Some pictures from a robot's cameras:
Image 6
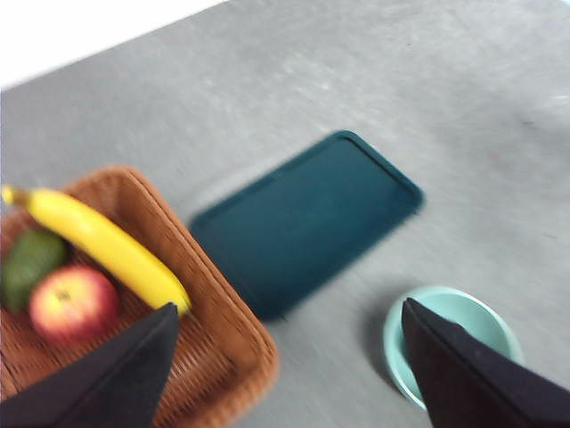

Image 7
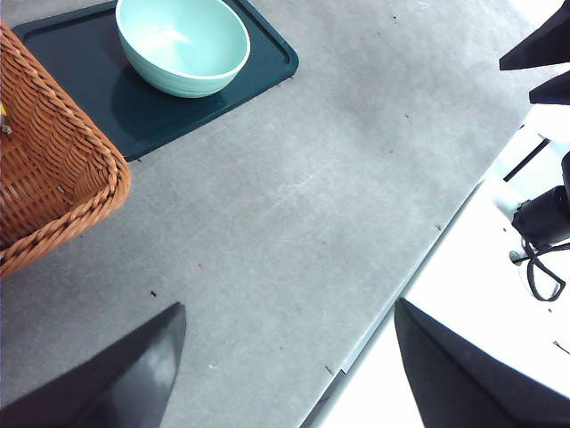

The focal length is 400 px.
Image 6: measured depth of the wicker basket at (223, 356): 39.5 cm
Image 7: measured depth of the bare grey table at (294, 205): 40.6 cm
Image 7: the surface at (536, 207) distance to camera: 49.4 cm
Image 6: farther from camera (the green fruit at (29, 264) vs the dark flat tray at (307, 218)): the dark flat tray
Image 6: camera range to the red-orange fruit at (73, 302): 34.7 cm
